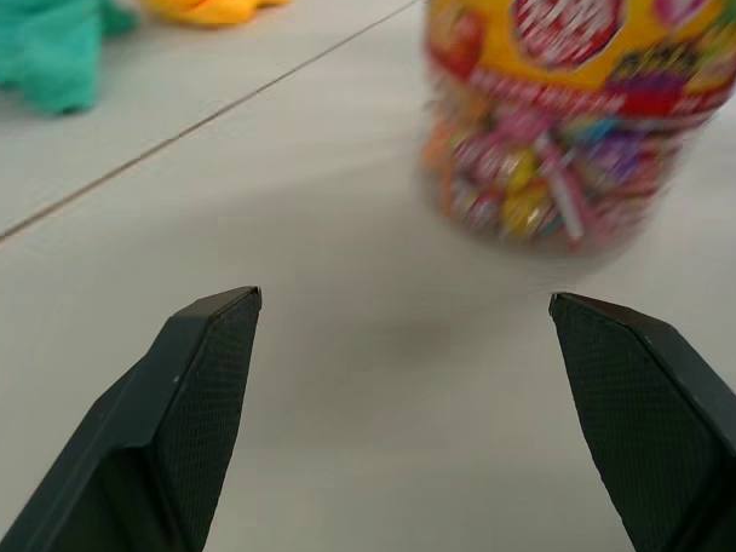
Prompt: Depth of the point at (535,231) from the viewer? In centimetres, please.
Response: ~21.0 cm

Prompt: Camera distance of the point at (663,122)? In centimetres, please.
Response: ~16.1 cm

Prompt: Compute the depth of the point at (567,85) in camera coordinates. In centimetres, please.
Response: ~16.2 cm

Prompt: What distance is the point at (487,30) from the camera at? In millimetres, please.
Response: ~164 mm

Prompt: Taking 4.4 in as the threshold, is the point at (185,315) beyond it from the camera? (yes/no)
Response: no

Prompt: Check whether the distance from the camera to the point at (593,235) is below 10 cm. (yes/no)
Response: no

